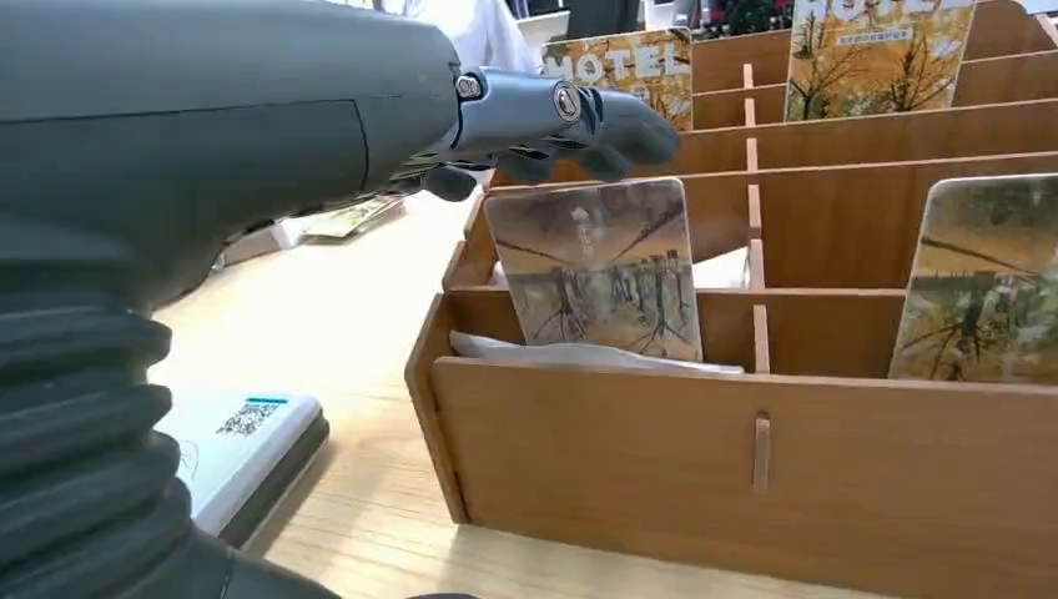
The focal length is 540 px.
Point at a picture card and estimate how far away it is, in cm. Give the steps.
Pixel: (592, 267)
Endpoints: (506, 282), (691, 268)
Size in the image = √((691 - 506)² + (282 - 268)²) = 186 px
Physical size ≈ 5.2 cm
Depth = focal length · physical size / size in the image = 540 · 5.2 / 186 = 15.1 cm
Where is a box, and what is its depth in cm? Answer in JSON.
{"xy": [749, 463], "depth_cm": 14.2}
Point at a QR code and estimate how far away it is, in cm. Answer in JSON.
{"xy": [252, 416], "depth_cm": 22.5}
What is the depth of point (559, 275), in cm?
15.3
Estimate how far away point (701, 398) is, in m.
0.138
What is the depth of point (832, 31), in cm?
18.8
